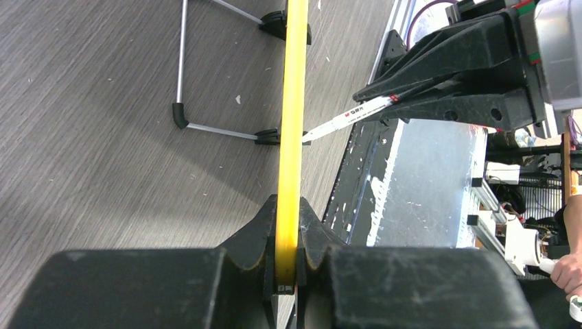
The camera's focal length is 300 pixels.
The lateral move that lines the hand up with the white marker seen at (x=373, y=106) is 0.07m right.
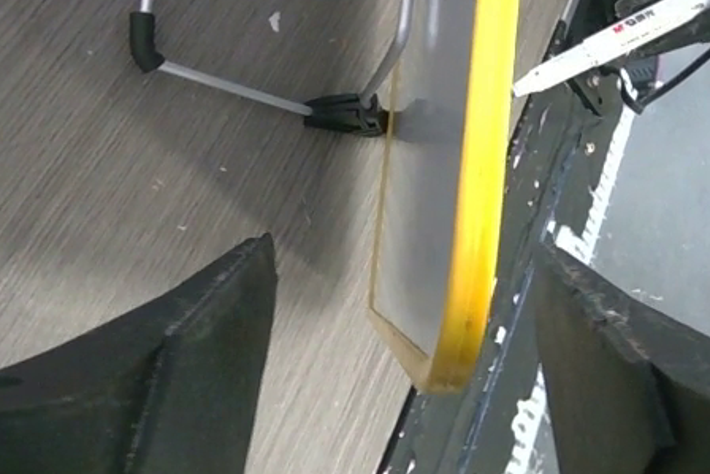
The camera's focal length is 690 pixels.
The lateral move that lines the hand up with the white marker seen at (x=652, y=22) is 0.08m right.
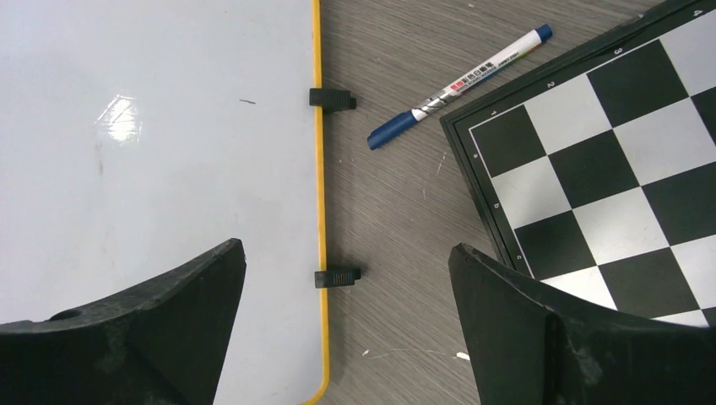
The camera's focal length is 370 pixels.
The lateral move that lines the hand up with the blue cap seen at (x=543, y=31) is 0.12m right.
